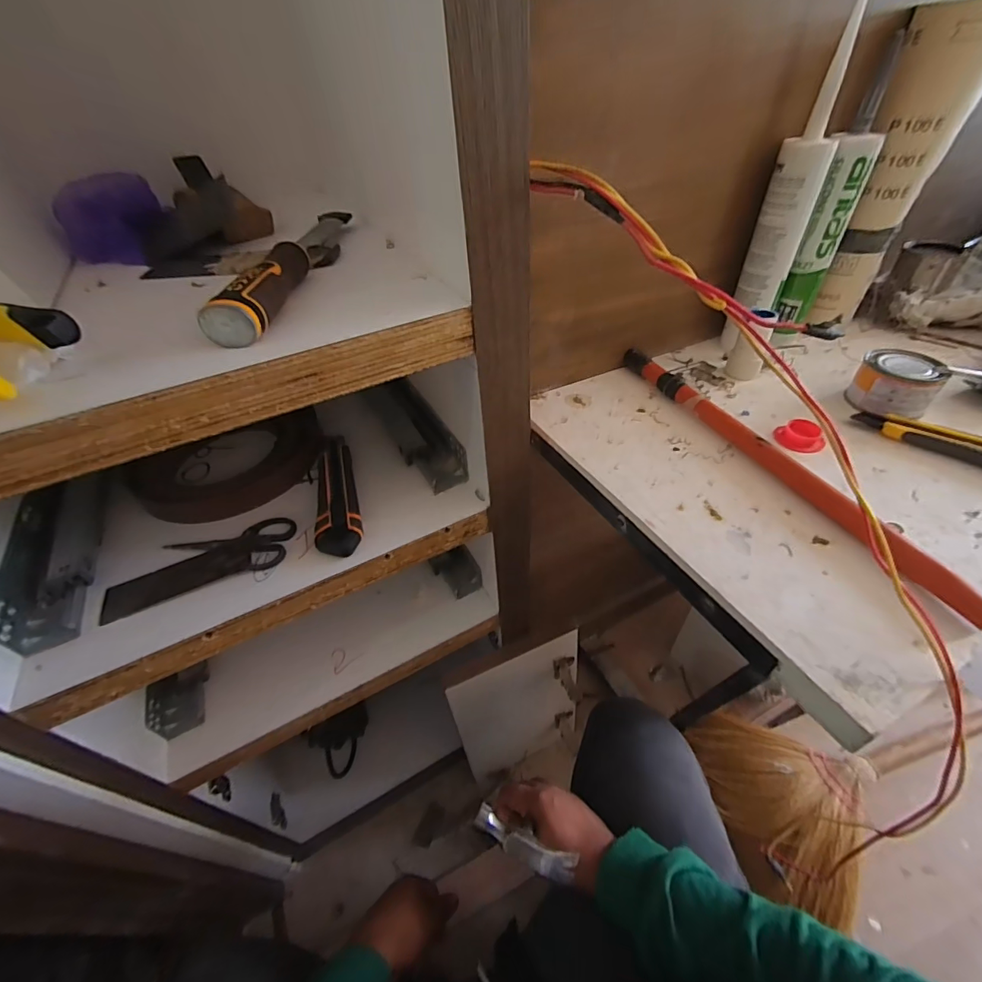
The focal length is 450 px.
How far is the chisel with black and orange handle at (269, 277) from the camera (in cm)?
37.8
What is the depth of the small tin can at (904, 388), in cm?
45.9
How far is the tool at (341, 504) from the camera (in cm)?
49.7
